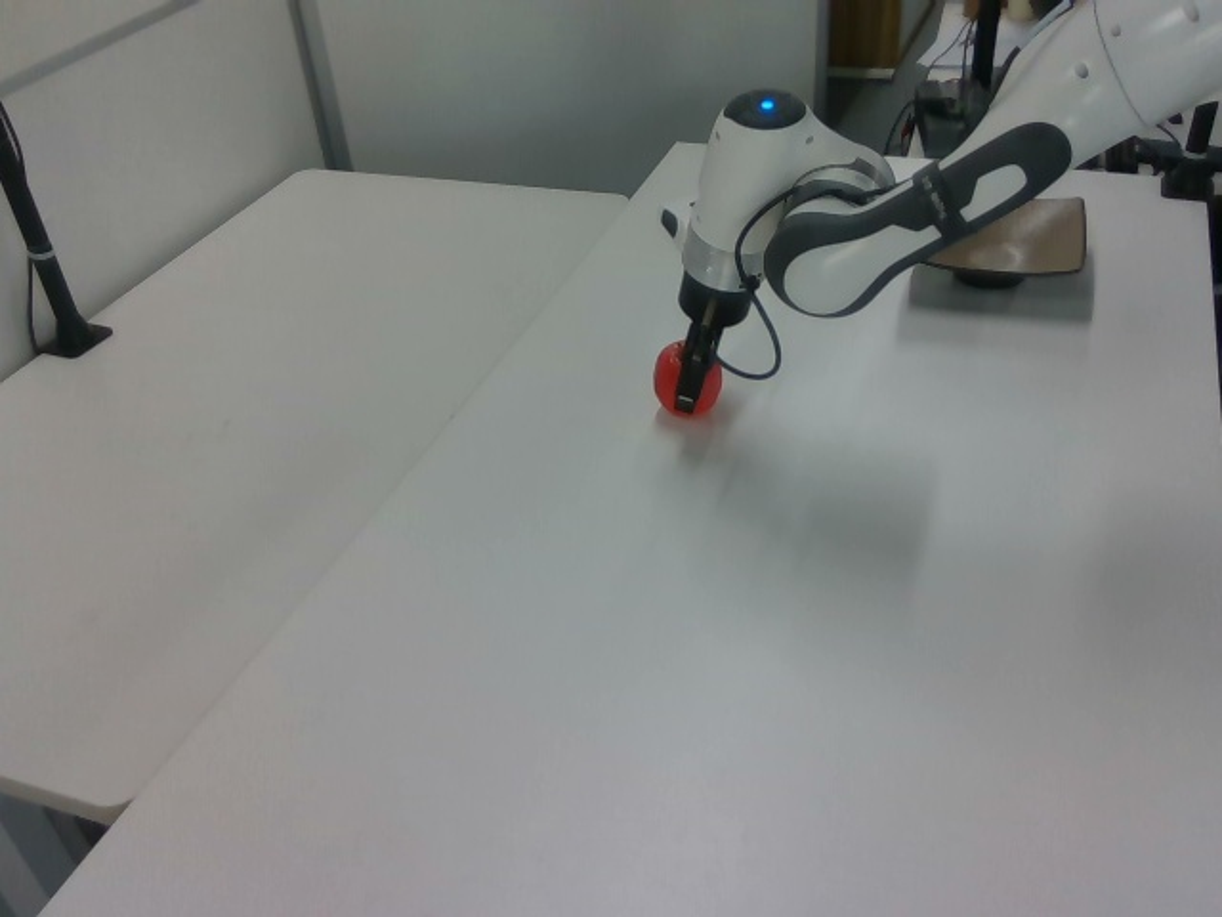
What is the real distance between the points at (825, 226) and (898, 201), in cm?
6.2
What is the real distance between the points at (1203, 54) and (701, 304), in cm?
48.0
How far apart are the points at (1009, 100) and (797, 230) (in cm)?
19.0
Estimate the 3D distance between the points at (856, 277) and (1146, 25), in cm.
27.8
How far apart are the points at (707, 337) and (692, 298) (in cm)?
4.6
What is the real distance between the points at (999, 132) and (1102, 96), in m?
0.08
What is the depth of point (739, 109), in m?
1.02
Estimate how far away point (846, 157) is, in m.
1.03
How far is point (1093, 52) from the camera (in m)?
0.87
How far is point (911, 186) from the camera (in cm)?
93.8
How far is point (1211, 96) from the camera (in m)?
0.88
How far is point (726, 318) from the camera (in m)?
1.16
